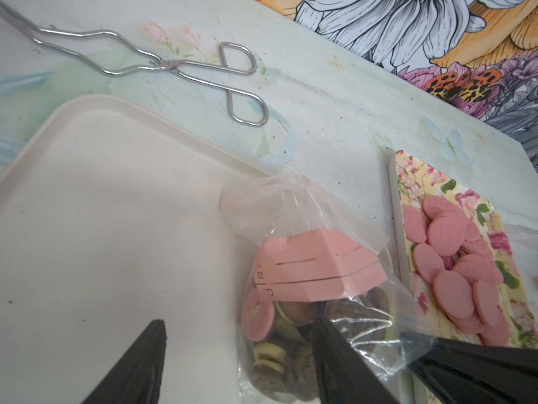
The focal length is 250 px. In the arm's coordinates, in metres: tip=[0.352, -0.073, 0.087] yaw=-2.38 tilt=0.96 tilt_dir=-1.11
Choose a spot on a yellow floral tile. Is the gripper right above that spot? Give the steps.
Yellow floral tile: at (431, 171)
Spot straight below the gripper: (195, 326)
Gap right in the picture ≈ 0.320 m
Gap up in the picture ≈ 0.177 m
Picture right, in the arm's axes = (cos(yaw), sin(yaw)) = (cos(-2.38), sin(-2.38)) = (-0.724, -0.690)
Picture up, in the arm's axes = (-sin(yaw), cos(yaw)) = (0.690, -0.724)
Move = gap right × picture right + gap up × picture up = 0.320 × (-0.724, -0.690) + 0.177 × (0.690, -0.724) = (-0.110, -0.349) m
New position = tip + move = (0.352, -0.073) + (-0.110, -0.349) = (0.242, -0.422) m
Distance to move = √((-0.110)² + (-0.349)²) = 0.366 m
Lined up (within 0.02 m)? 0.366 ≥ 0.02, so no
